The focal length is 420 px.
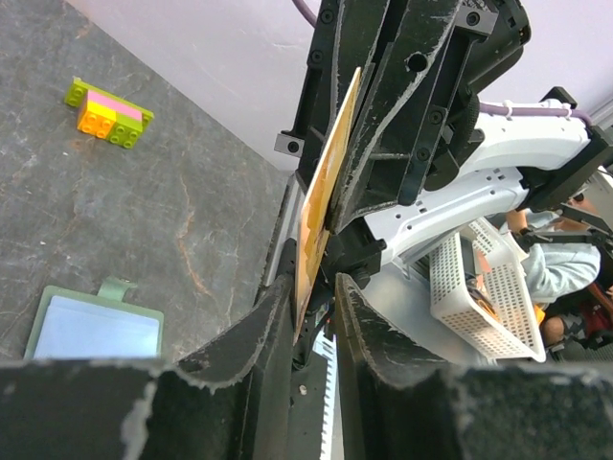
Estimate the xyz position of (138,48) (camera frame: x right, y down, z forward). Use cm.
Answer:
(-27.6, -29.9, 68.7)

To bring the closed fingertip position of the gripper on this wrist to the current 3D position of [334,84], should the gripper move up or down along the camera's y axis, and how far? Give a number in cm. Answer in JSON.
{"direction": "up", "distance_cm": 7.7}

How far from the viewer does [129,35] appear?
67.8cm

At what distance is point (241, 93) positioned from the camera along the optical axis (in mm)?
715

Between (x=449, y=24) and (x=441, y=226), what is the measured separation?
1.115ft

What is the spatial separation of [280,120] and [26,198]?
440 mm

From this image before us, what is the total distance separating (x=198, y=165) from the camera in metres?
0.597

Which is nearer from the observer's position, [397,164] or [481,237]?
[397,164]

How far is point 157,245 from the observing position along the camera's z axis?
18.16 inches

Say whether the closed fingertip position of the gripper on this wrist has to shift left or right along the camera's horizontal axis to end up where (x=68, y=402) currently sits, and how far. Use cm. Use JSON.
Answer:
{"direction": "left", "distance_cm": 2.1}

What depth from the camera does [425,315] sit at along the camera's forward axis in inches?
30.78

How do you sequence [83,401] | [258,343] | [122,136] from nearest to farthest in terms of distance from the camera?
[83,401]
[258,343]
[122,136]

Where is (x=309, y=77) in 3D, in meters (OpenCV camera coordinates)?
(0.002, -0.078, 0.210)

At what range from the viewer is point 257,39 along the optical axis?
662 mm

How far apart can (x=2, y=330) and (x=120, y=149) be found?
262 millimetres

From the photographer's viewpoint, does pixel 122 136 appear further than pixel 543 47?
No

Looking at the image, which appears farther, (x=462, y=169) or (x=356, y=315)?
(x=462, y=169)

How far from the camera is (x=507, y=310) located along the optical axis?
2.981 ft

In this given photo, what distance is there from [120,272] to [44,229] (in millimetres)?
76

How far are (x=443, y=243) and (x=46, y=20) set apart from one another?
2.545ft

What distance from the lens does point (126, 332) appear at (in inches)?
14.47

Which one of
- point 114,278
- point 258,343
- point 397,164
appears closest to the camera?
point 258,343

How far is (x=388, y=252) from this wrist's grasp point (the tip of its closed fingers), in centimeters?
33.4

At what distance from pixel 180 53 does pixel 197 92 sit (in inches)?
2.63

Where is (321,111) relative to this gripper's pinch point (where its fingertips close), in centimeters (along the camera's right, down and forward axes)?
(0.5, -7.6, 5.1)

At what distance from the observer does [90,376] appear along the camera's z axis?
0.034m

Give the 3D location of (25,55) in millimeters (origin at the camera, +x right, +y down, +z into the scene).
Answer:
(-334, -208, 498)
